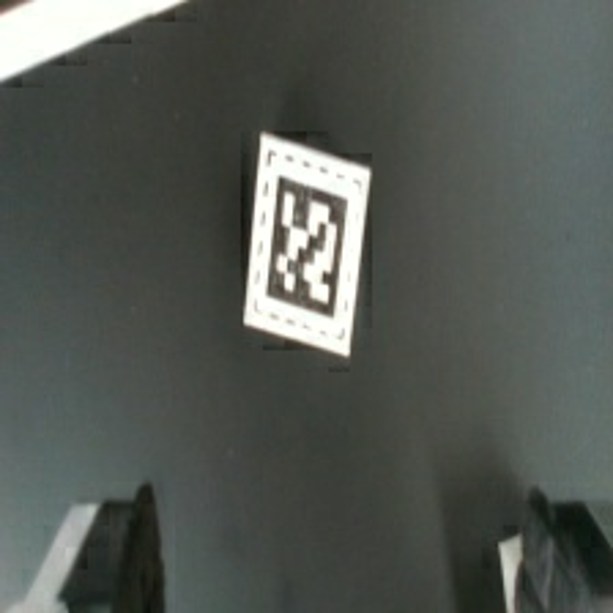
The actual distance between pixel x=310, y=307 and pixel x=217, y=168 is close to 0.048 meters.
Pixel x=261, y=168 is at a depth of 0.119 meters.
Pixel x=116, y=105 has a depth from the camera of 0.145 meters.
